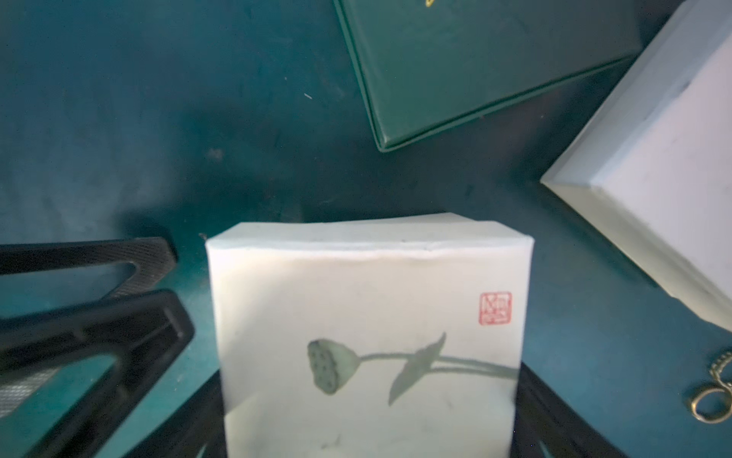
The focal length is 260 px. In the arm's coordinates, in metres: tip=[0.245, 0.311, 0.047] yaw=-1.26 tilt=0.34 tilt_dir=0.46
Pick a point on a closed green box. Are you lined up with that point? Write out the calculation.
Closed green box: at (475, 59)
Spot straight below the gripper: (366, 367)
Offset right in the image ≈ 0.033 m
Offset up in the image ≈ 0.099 m
Image right, in the arm's axes = (cos(yaw), sin(yaw)) = (cos(-1.26), sin(-1.26)) = (0.306, -0.952)
Image up, in the arm's axes = (-sin(yaw), cos(yaw)) = (0.952, 0.306)
Move = offset right × image right + offset up × image up = 0.033 × (0.306, -0.952) + 0.099 × (0.952, 0.306) = (0.104, -0.001) m
Target = tip + move = (0.245, 0.311) + (0.104, -0.001) = (0.349, 0.310) m
Distance to move = √(0.104² + (-0.001)²) = 0.104 m
Lined up (within 0.02 m)? 0.104 ≥ 0.02, so no
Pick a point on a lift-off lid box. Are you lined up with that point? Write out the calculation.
Lift-off lid box: at (367, 296)
Spot straight below the gripper: (366, 367)
Offset right in the image ≈ 0.001 m
Offset up in the image ≈ 0.034 m
Image right, in the arm's axes = (cos(yaw), sin(yaw)) = (cos(-1.26), sin(-1.26)) = (0.306, -0.952)
Image up, in the arm's axes = (-sin(yaw), cos(yaw)) = (0.952, 0.306)
Move = offset right × image right + offset up × image up = 0.001 × (0.306, -0.952) + 0.034 × (0.952, 0.306) = (0.033, 0.009) m
Target = tip + move = (0.245, 0.311) + (0.033, 0.009) = (0.278, 0.320) m
Distance to move = √(0.033² + 0.009²) = 0.034 m
Lined up (within 0.02 m)? 0.034 ≥ 0.02, so no
